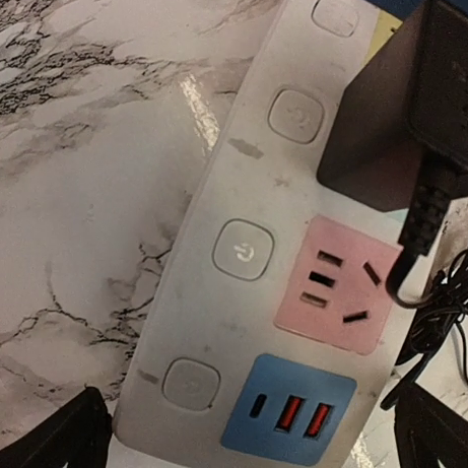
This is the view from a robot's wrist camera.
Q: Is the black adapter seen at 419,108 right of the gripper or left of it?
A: right
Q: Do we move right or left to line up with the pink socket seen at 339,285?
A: right
